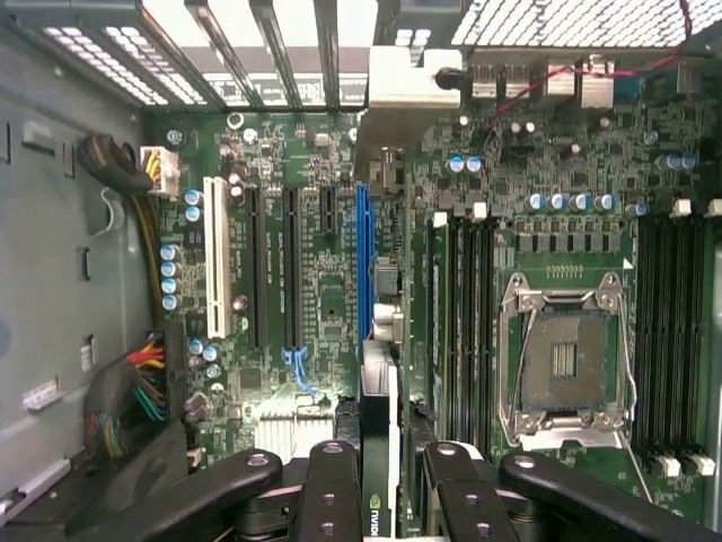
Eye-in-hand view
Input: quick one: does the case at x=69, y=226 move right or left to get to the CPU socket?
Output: Right.
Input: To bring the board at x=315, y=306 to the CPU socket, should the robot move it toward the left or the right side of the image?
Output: Right.
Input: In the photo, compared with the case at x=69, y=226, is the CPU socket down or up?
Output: Down.
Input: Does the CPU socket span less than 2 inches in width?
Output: No.
